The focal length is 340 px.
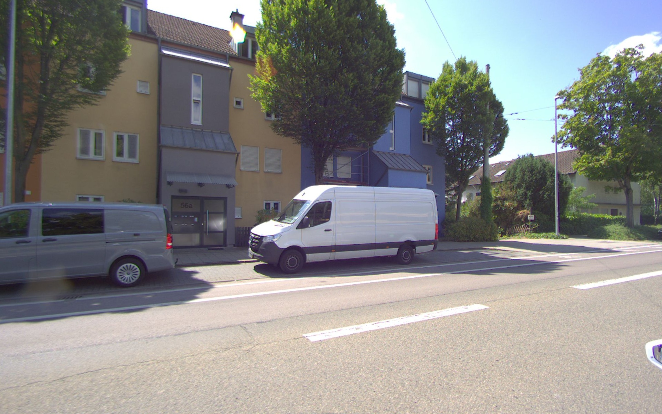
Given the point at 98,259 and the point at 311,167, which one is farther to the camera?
the point at 311,167

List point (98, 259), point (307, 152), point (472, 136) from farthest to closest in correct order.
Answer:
point (472, 136) > point (307, 152) > point (98, 259)

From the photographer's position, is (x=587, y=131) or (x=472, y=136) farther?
(x=587, y=131)

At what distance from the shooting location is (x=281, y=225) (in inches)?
391

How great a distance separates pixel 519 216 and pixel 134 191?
90.1 feet

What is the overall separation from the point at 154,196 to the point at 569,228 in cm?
3255

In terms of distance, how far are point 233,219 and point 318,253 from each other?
26.8 feet

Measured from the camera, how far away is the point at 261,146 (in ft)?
58.8

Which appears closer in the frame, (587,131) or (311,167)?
(311,167)

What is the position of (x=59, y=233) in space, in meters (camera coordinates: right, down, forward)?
(-5.95, 0.49, 7.37)

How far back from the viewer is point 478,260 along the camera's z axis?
1226 cm

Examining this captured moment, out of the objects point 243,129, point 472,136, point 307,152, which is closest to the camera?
point 243,129

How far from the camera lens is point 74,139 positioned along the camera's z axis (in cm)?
1411

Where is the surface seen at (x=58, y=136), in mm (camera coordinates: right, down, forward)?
(-11179, -2847, 13796)

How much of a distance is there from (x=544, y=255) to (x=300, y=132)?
11.4m

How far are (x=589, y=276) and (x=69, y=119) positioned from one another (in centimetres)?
1860

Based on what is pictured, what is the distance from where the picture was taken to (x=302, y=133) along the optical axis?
1538 centimetres

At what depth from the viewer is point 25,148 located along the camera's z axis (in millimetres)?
11164

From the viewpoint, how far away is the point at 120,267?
7990mm

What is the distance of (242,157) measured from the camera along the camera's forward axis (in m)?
17.5

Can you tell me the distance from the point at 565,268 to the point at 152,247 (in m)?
10.9

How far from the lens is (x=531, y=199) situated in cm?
2884

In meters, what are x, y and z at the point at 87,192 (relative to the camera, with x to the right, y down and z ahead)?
(-10.37, -0.69, 14.28)
